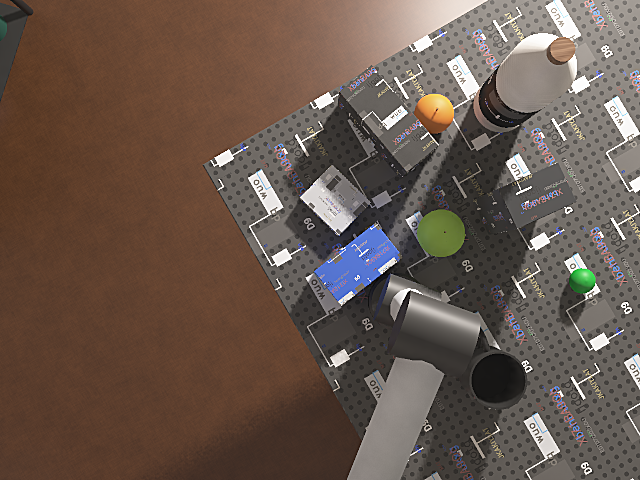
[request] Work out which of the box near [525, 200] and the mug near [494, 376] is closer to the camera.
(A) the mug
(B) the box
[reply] (B) the box
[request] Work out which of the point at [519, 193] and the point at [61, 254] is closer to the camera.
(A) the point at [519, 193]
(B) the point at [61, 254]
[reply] (A) the point at [519, 193]
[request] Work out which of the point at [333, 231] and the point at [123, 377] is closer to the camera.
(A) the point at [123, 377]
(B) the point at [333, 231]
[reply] (B) the point at [333, 231]
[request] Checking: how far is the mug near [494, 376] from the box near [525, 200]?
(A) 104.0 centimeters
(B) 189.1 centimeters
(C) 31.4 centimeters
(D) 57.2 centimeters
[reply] (C) 31.4 centimeters
